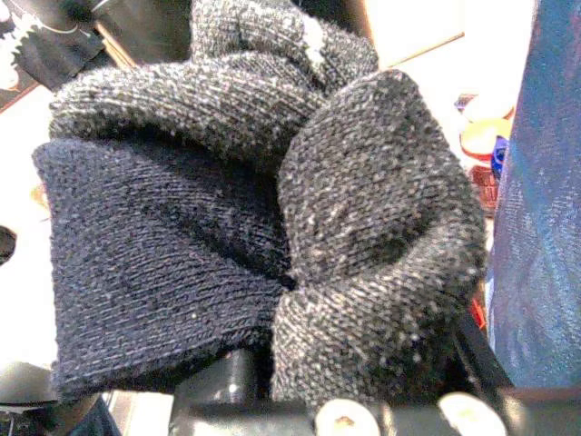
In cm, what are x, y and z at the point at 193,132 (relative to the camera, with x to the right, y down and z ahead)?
(-1.5, -1.3, 5.6)

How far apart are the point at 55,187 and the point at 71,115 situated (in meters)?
0.012

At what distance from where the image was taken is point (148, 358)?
0.054m

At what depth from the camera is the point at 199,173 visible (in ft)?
0.195

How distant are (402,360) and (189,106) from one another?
52 millimetres

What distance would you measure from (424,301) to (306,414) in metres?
0.025

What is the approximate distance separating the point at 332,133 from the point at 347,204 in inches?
0.43

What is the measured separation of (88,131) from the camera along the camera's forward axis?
0.201ft

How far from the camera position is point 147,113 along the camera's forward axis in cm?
5.6

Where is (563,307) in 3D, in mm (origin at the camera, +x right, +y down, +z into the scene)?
(161, 55, 216)

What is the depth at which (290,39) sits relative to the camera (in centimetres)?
6.6

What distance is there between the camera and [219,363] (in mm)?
56

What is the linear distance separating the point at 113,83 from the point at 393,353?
0.062m

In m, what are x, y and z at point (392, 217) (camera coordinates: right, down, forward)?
(0.015, 0.001, 0.054)

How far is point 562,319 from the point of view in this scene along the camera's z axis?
0.718 ft

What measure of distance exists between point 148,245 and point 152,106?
0.070ft

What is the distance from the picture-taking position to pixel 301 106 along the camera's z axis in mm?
57

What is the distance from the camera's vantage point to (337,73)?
0.216 feet
